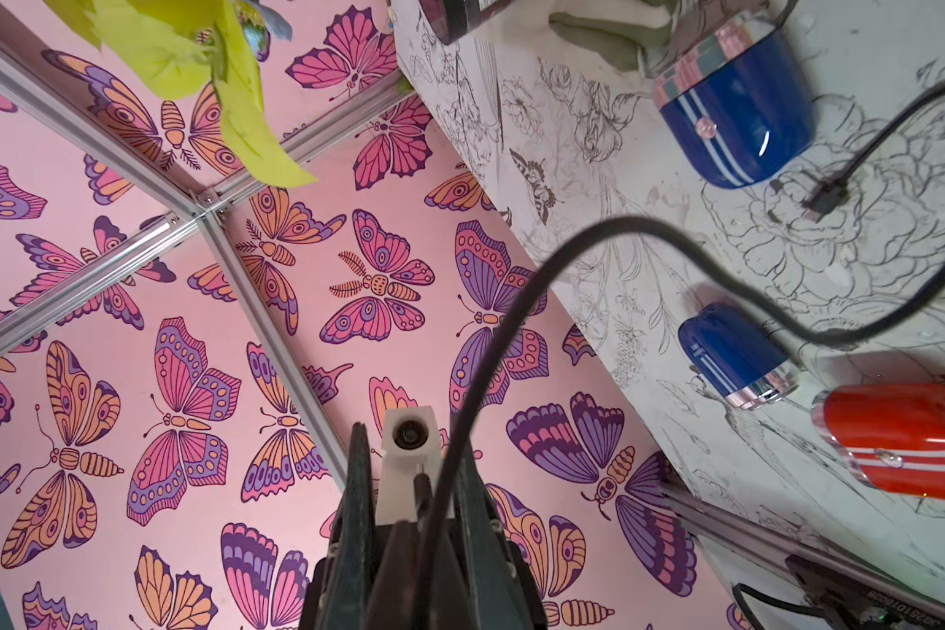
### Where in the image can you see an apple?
not in view

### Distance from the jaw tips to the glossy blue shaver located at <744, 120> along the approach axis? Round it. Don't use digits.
fourteen centimetres

